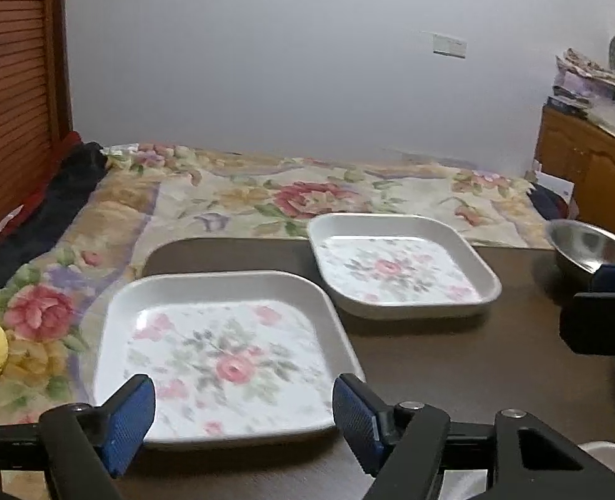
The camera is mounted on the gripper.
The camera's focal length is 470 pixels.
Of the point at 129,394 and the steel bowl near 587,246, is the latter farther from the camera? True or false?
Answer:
true
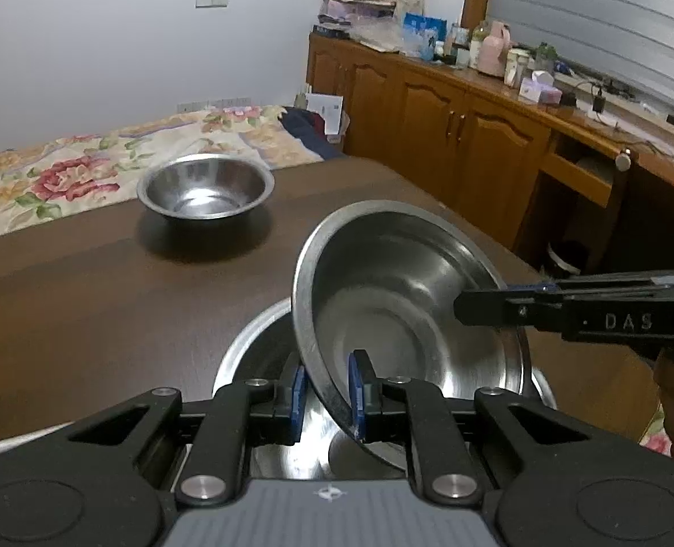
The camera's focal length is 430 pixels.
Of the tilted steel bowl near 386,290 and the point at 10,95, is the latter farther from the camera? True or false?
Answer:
true
